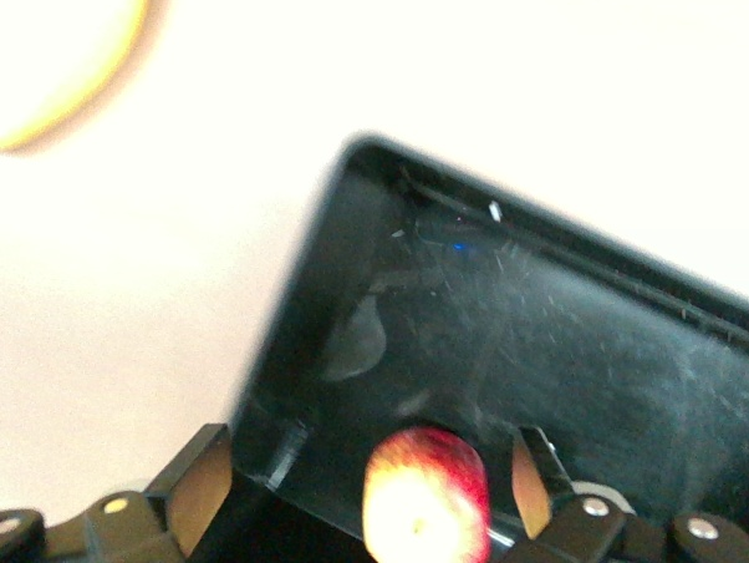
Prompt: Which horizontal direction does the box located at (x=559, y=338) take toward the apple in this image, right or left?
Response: Left.

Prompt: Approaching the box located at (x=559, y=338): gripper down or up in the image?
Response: Up.

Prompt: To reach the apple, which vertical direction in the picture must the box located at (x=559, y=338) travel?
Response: Down.

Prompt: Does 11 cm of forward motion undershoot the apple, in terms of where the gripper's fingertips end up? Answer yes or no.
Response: No.

